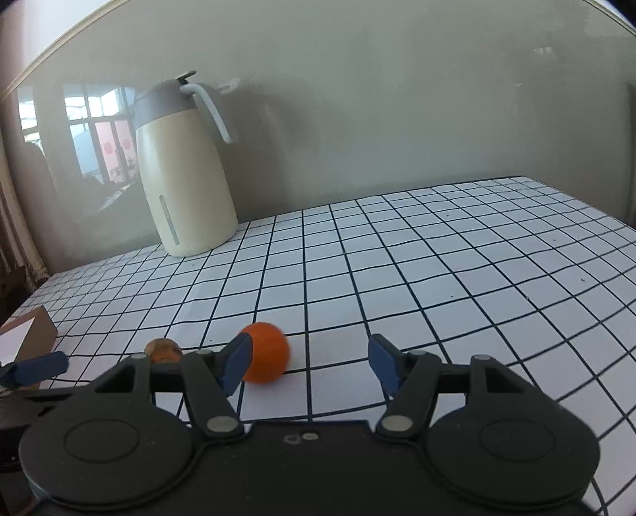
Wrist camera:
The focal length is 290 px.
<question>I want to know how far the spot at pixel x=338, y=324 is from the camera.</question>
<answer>Roughly 23.4cm</answer>
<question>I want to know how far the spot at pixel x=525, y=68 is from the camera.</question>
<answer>Roughly 39.2cm</answer>
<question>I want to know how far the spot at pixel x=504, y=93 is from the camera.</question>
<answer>Roughly 42.6cm</answer>
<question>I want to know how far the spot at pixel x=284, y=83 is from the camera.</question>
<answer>Roughly 43.6cm</answer>
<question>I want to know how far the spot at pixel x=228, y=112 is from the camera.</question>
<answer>Roughly 45.5cm</answer>
